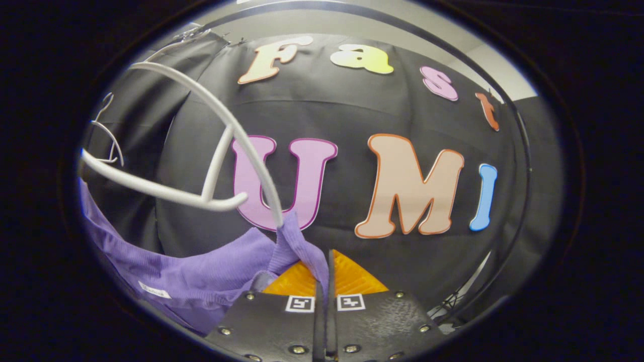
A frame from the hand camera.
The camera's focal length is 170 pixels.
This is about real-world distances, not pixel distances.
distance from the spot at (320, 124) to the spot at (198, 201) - 37 cm
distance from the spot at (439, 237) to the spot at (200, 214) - 78 cm
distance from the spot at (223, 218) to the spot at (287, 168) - 26 cm
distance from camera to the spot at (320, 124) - 39 cm
